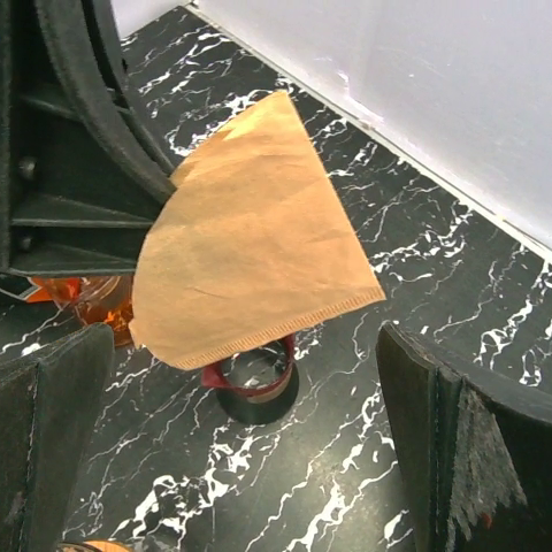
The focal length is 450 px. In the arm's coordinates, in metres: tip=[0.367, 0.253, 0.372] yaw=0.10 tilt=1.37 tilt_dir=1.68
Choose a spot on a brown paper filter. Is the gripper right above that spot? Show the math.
Brown paper filter: at (251, 259)
Spot straight below the gripper: (266, 459)
Error right in the image ≈ 0.001 m
Error up in the image ≈ 0.033 m
Image right, in the arm's axes = (cos(yaw), sin(yaw)) = (cos(0.10), sin(0.10)) = (0.995, 0.100)
Image up, in the arm's axes = (-sin(yaw), cos(yaw)) = (-0.100, 0.995)
Move = error right · image right + error up · image up = 0.001 · (0.995, 0.100) + 0.033 · (-0.100, 0.995) = (-0.002, 0.033) m
New position = tip + move = (0.367, 0.253) + (-0.002, 0.033) = (0.365, 0.286) m
Distance to move = √((-0.002)² + 0.033²) = 0.033 m
Lined up (within 0.02 m)? 0.033 ≥ 0.02, so no
